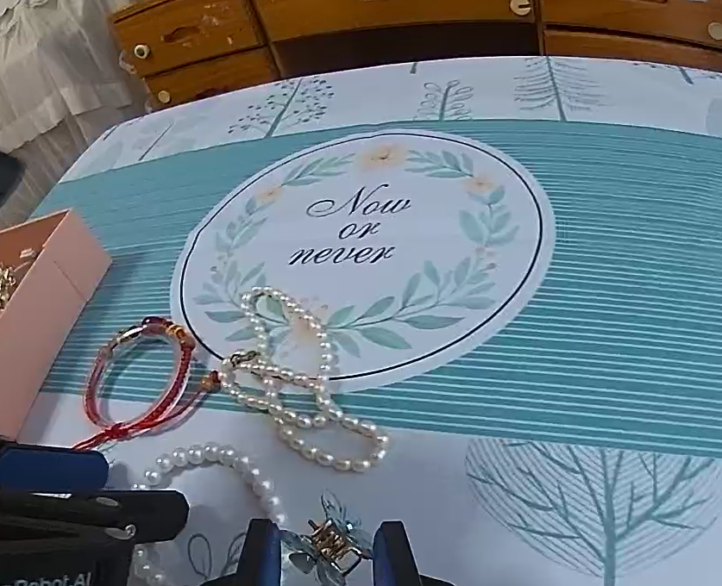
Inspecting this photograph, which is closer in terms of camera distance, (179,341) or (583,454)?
(583,454)

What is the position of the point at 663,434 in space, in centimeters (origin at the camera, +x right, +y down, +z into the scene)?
(11.1, 4.5, 16.5)

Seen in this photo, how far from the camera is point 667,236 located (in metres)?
0.23

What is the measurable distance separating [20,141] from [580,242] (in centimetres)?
141.7

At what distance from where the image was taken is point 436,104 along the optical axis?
369 millimetres

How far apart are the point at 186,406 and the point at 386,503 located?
3.95 inches

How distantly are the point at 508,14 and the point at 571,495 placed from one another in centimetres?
84.9

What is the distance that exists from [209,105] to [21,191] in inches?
47.07

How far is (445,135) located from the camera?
33.4cm

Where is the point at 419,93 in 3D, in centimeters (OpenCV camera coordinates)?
(4.6, -15.5, 38.8)

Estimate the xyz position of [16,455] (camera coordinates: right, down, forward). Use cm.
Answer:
(-12.6, 5.4, 15.8)

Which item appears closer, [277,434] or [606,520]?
[606,520]

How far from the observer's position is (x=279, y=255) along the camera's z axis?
0.921 ft

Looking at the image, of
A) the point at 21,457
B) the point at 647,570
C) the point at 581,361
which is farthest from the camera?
the point at 581,361

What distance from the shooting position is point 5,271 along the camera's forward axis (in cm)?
29.2

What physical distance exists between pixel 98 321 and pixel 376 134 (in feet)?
0.71

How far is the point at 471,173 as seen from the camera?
0.30 meters

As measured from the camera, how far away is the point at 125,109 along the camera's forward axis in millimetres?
1162

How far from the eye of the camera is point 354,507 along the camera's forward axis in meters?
0.17

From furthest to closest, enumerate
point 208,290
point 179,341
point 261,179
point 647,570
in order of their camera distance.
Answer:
1. point 261,179
2. point 208,290
3. point 179,341
4. point 647,570

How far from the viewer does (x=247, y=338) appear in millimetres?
243

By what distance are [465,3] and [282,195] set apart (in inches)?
26.89

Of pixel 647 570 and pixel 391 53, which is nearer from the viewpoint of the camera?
pixel 647 570
